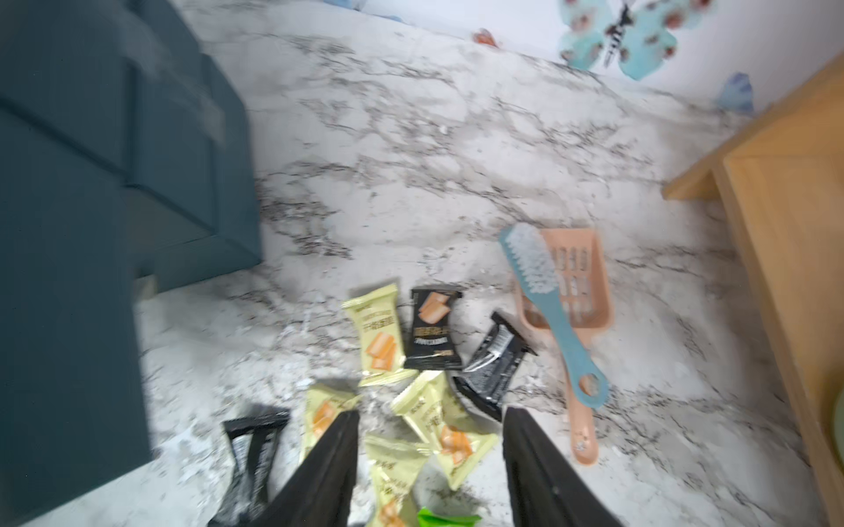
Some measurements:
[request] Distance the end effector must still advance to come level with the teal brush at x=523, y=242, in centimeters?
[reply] 19.8
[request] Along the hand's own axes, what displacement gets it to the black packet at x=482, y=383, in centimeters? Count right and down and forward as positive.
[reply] [5.0, 11.9, 12.8]
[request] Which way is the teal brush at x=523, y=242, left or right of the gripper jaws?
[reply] right
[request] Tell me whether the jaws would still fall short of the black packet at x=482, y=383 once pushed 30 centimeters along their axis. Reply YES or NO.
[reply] NO.
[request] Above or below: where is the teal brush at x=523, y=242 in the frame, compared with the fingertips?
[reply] Above.
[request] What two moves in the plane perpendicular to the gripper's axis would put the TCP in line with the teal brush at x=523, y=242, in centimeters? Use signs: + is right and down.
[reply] [9.2, 2.2]
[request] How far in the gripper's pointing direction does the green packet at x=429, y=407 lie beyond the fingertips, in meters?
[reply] 0.116
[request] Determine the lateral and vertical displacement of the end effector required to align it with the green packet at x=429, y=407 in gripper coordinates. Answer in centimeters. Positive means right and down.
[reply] [0.3, 13.4]
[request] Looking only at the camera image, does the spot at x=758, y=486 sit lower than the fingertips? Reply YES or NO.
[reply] YES.
